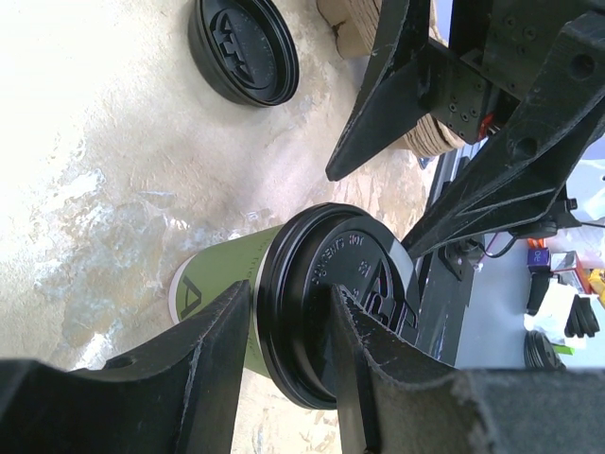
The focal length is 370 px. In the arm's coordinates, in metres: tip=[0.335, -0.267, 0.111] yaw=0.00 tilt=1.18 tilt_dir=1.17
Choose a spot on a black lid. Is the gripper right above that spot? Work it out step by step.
Black lid: at (240, 38)
Where the gripper would land: (288, 290)
Offset right in the image ≈ 0.031 m (as if seen from straight overhead; perspective puts the point's pixel left of the landing spot)
Offset up in the image ≈ 0.182 m
Image right, in the arm's axes = (cos(yaw), sin(yaw)) = (cos(0.00), sin(0.00)) = (1.000, 0.000)
Image up, in the arm's axes = (-sin(yaw), cos(yaw)) = (0.000, 1.000)
Move = offset right × image right + offset up × image up = 0.031 × (1.000, 0.000) + 0.182 × (0.000, 1.000) = (0.031, 0.182) m
Target = tip + move = (0.335, -0.267) + (0.031, 0.182) = (0.366, -0.085) m
Length of the move = √(0.031² + 0.182²) = 0.185 m
Lined up (within 0.02 m)? 0.185 ≥ 0.02, so no
